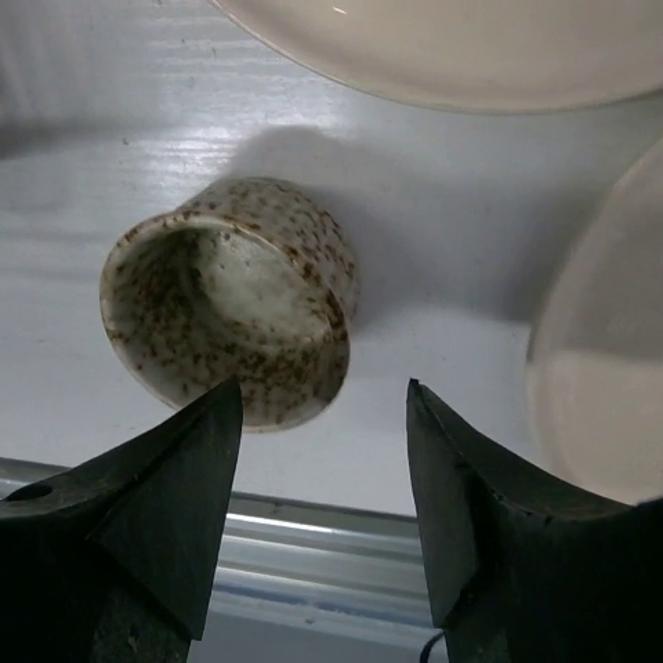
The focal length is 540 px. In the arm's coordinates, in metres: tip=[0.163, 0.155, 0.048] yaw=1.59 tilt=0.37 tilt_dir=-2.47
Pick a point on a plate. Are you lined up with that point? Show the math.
Plate: at (475, 55)
Where the gripper would land: (327, 382)
Offset right in the image ≈ 0.030 m
Offset up in the image ≈ 0.080 m
Image right, in the arm's axes = (cos(yaw), sin(yaw)) = (cos(1.59), sin(1.59)) = (-0.019, 1.000)
Image up, in the arm's axes = (-sin(yaw), cos(yaw)) = (-1.000, -0.019)
Move = offset right × image right + offset up × image up = 0.030 × (-0.019, 1.000) + 0.080 × (-1.000, -0.019) = (-0.081, 0.028) m
Target = tip + move = (0.163, 0.155) + (-0.081, 0.028) = (0.082, 0.183) m
Length of the move = √((-0.081)² + 0.028²) = 0.086 m
Lined up (within 0.02 m)? 0.086 ≥ 0.02, so no
